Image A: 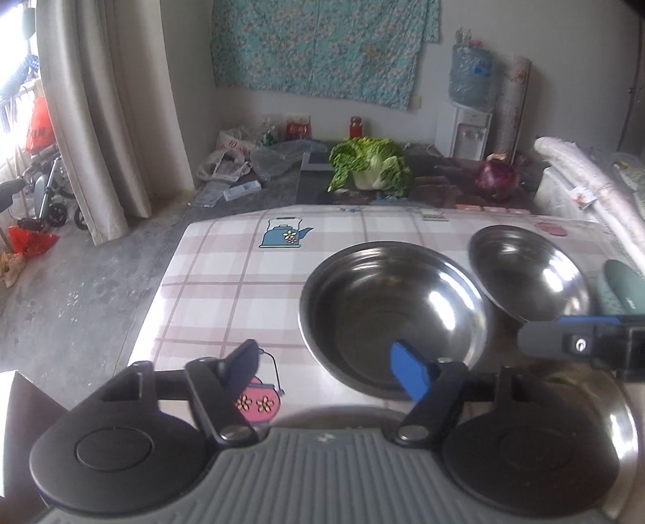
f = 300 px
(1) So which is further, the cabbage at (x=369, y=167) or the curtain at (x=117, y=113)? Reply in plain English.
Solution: It's the curtain.
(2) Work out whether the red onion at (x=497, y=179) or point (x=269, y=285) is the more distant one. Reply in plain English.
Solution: The red onion at (x=497, y=179) is more distant.
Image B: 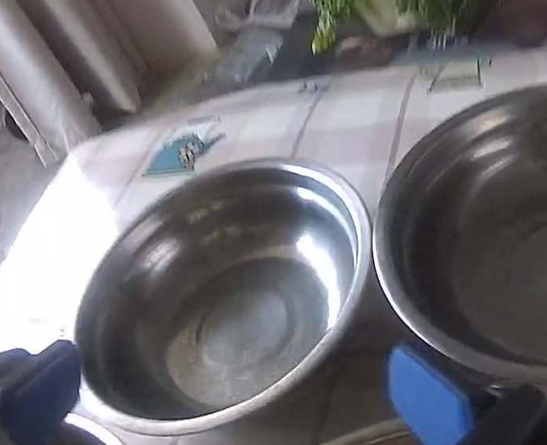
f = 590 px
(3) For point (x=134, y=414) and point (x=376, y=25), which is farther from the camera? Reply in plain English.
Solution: point (x=376, y=25)
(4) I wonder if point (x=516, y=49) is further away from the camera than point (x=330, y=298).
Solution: Yes
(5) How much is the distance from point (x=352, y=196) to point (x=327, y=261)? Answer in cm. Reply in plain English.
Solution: About 3.8 cm, straight-line.
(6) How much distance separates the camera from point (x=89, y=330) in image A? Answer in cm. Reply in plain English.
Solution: Point (x=89, y=330) in image A sits about 83.7 cm away.
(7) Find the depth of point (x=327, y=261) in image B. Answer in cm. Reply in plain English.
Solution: The camera is 31.1 cm from point (x=327, y=261) in image B.
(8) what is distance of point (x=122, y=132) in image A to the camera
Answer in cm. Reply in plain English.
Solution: That's 100.4 cm.
